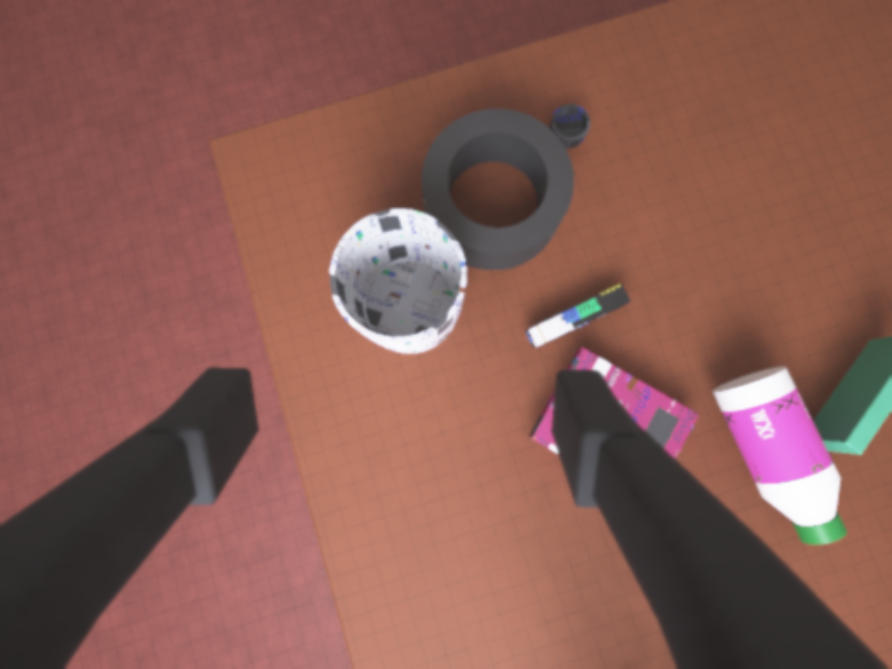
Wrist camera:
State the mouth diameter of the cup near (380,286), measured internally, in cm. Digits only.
8.1
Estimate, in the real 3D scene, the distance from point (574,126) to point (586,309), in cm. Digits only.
16.3
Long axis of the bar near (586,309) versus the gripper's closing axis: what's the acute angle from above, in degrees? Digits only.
26
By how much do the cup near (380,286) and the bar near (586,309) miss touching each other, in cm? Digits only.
5.5
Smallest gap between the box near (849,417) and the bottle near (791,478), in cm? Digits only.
0.5
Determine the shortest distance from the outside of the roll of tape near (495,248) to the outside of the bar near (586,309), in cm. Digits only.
5.1
